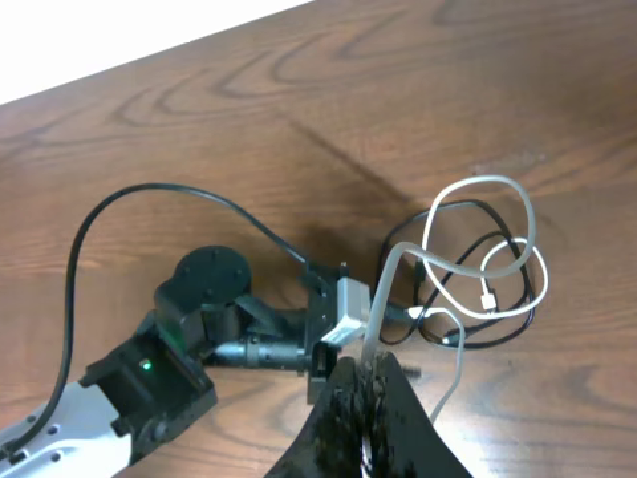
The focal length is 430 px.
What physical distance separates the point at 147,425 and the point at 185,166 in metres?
0.414

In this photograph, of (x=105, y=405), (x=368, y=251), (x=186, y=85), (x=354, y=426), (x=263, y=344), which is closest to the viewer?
(x=354, y=426)

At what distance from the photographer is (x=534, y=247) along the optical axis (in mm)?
441

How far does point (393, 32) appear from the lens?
563 millimetres

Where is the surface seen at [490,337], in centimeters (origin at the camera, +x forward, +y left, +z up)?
(44.2, -18.3, -10.5)

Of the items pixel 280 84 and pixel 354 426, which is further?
pixel 280 84

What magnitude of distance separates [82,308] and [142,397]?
405mm

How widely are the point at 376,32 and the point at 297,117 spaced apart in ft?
0.510

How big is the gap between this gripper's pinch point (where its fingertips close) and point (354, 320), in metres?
0.243

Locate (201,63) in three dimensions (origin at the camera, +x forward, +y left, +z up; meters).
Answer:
(0.685, 0.181, 0.274)

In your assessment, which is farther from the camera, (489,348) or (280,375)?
(280,375)

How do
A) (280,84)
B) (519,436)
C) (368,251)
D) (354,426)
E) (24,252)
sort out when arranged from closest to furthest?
(354,426)
(519,436)
(368,251)
(280,84)
(24,252)

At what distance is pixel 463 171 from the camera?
488 mm

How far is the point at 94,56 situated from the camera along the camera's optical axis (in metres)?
0.744

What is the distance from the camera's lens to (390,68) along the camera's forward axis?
55.4 centimetres

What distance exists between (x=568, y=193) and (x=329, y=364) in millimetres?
309

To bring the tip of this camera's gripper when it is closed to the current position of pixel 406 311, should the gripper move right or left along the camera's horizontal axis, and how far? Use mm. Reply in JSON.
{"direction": "right", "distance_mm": 88}

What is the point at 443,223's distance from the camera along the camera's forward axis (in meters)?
0.486

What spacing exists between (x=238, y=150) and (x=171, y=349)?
337mm

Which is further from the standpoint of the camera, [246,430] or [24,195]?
[24,195]

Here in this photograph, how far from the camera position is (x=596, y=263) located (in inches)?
16.35

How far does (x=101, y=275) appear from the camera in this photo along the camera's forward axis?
0.674 meters

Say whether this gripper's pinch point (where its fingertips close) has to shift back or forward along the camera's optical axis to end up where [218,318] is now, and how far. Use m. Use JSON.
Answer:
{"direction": "forward", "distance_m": 0.248}

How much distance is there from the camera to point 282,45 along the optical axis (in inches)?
24.81

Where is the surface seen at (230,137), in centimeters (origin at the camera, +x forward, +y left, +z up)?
(63.2, 12.5, 14.6)

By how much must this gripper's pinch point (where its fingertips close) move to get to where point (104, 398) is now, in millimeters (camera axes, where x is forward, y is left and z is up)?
(231, 163, -82)

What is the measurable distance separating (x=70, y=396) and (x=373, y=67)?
1.595 feet
